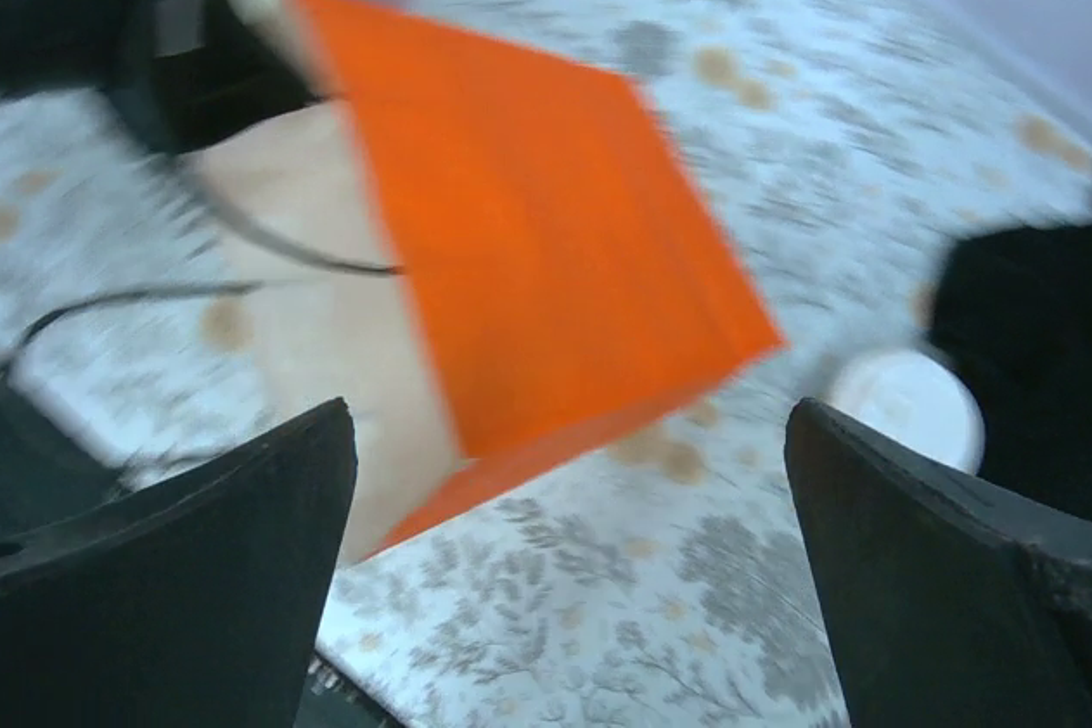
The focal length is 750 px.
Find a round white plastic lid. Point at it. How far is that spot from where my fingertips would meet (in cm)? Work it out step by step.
Where the fingertips would meet: at (568, 413), depth ≈ 14.9 cm
Round white plastic lid: at (893, 389), depth ≈ 43.8 cm
Ahead = object depth − fingertip depth = 43.8 − 14.9 = 28.9 cm
Right of the fingertips ≈ 18.9 cm
Down from the fingertips ≈ 2.2 cm
Straight-line distance = √(ahead² + right² + down²) = √(28.9² + 18.9² + 2.2²) = 34.6 cm
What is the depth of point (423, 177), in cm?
30.1
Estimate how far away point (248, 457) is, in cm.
10.9
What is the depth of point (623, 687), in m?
0.487
